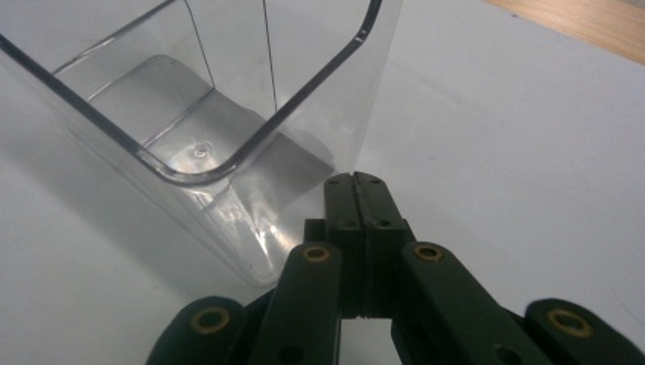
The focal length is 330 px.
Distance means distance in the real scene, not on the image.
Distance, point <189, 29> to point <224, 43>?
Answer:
2.3 cm.
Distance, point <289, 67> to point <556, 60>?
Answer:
15.1 cm.
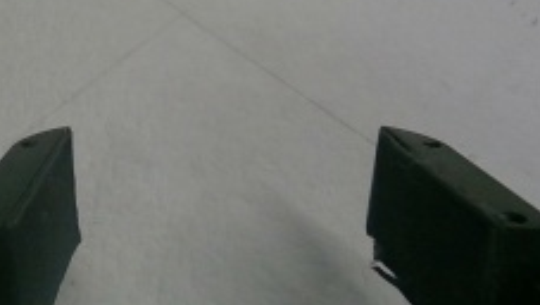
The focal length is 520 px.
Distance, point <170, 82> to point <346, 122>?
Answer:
5.2 cm.
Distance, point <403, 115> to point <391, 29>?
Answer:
3.3 cm.
